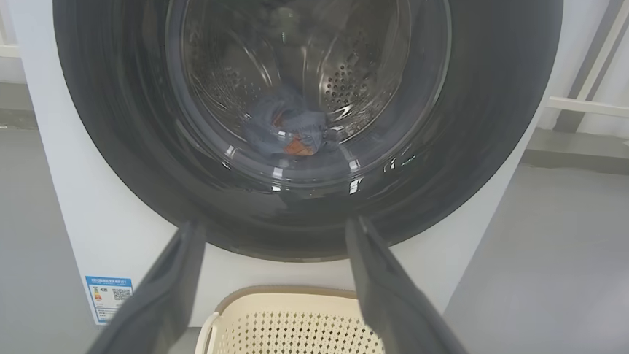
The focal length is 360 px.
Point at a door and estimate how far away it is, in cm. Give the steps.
Location: (497, 92)
Endpoints: (67, 85), (546, 85)
Size in pixels = 546 - 67 = 479 px
Real size ≈ 48.3 cm
Distance = focal length · real size / size in pixels = 360 · 48.3 / 479 = 36.3 cm
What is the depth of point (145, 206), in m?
0.463
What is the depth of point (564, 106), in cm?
145.7
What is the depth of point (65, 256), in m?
0.730
